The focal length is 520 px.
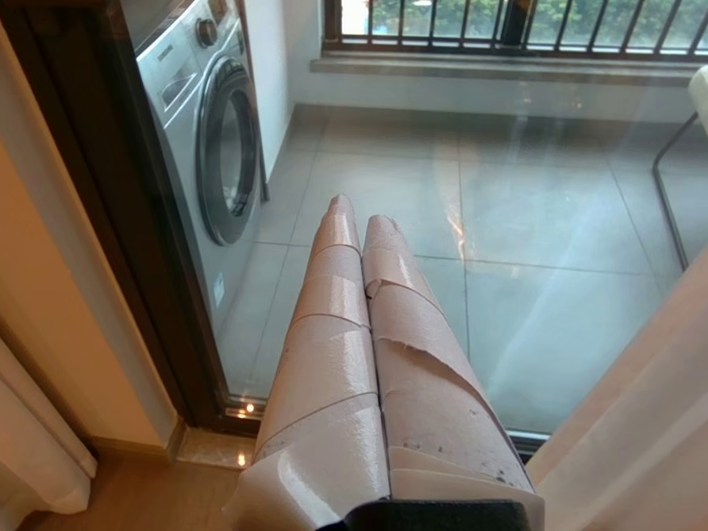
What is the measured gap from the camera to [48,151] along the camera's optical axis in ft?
1.893

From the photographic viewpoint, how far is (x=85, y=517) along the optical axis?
3.598 feet

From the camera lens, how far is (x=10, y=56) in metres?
0.497

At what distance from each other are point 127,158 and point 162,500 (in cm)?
87.1

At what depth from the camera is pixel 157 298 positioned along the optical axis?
0.831m

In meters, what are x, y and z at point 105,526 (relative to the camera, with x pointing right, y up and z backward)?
(-0.564, -0.591, -1.086)

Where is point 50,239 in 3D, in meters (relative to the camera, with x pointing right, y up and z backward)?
(-0.378, 0.033, -0.603)

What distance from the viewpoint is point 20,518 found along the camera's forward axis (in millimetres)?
1051

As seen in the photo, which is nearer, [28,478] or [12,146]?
[12,146]

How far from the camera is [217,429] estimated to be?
124.0 cm

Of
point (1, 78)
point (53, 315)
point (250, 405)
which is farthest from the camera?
point (250, 405)

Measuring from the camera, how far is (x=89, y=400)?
0.953 m

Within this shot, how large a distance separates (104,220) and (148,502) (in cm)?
76.5

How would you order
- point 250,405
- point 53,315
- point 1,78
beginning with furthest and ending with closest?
point 250,405 > point 53,315 > point 1,78

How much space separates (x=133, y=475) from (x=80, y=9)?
106.0cm

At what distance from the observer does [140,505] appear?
111.9 centimetres

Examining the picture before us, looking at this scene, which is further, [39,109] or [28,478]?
[28,478]

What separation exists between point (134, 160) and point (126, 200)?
0.072 m

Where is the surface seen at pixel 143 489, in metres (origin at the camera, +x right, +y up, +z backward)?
(-0.499, -0.529, -1.148)

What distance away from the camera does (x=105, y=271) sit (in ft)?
2.486

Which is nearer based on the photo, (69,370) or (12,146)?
(12,146)

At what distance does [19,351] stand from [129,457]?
0.490m

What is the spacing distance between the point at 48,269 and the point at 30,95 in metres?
0.231
